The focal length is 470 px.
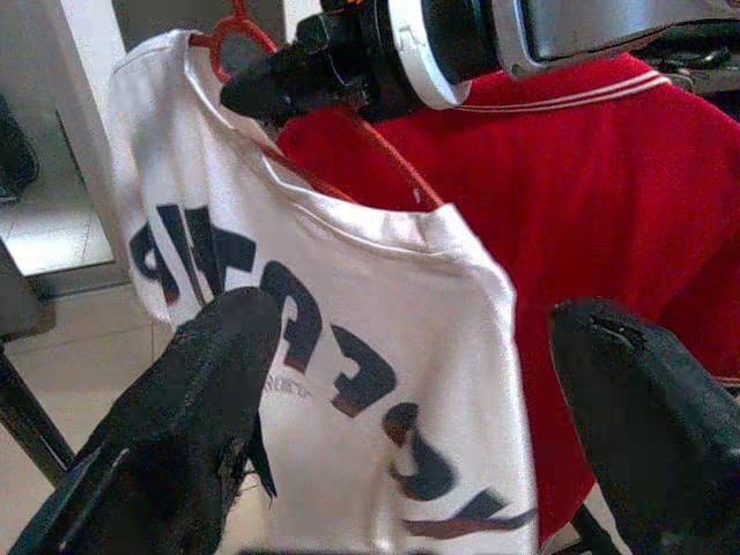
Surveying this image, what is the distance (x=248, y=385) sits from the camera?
0.082m

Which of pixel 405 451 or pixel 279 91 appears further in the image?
pixel 405 451

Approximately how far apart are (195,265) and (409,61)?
9.48 inches

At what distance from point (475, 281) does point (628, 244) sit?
0.131 metres

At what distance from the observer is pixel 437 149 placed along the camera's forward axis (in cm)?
33.2

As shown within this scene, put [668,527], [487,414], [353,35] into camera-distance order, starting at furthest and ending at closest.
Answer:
1. [487,414]
2. [353,35]
3. [668,527]

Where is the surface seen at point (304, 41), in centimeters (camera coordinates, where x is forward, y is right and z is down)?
(19.8, -3.0, -10.0)

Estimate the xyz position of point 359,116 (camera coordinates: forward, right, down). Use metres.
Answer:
(0.225, -0.007, -0.077)

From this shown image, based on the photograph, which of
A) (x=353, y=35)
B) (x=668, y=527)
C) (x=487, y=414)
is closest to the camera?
(x=668, y=527)

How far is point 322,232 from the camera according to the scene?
0.282 m

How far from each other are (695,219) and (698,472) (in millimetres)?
286

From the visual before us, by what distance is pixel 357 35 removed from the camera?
0.631 feet

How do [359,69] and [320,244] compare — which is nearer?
[359,69]

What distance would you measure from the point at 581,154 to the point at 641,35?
15.4 cm

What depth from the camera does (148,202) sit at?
345 millimetres

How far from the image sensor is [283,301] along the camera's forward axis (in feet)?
1.089

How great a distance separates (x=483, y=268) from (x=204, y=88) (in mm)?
195

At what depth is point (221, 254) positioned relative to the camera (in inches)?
12.89

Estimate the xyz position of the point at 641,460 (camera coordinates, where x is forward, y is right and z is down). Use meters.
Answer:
(0.071, 0.041, 0.028)

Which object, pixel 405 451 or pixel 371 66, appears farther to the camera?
pixel 405 451

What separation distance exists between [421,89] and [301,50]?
0.055 meters

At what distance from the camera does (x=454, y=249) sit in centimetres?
24.0

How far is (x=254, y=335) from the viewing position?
0.087m
